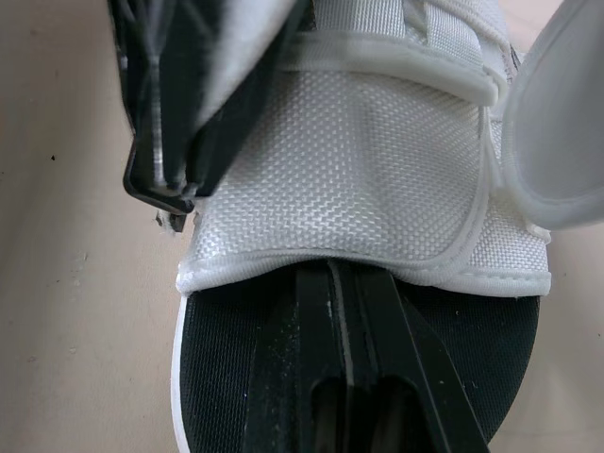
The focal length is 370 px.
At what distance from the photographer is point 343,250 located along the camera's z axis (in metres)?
0.070

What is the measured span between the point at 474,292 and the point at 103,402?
0.322 ft

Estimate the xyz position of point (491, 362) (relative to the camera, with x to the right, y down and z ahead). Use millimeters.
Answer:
(50, 36, 96)

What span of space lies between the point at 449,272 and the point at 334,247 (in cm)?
2.9

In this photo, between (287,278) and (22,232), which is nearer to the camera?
(287,278)

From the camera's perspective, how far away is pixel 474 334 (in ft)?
0.316

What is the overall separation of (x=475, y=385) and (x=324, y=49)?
0.089 m

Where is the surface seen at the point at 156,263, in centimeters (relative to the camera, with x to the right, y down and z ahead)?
(-4.5, 1.1, 11.4)

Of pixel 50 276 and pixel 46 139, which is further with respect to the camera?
pixel 46 139

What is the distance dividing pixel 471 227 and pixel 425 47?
0.043m

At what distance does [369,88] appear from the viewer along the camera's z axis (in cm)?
8.0

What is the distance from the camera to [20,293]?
0.349 ft

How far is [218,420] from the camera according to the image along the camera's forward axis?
0.080 m

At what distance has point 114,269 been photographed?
0.366ft

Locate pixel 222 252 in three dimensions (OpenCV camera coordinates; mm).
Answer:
(-16, 5, 73)

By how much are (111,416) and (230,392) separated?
0.124ft

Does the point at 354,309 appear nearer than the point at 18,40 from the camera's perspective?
Yes

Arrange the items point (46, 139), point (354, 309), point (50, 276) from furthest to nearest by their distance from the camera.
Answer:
point (46, 139), point (50, 276), point (354, 309)

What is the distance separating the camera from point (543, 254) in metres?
0.097

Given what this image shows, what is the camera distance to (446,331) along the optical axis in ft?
0.305

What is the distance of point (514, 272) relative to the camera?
3.60 inches

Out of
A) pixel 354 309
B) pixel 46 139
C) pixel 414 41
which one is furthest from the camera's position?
pixel 46 139
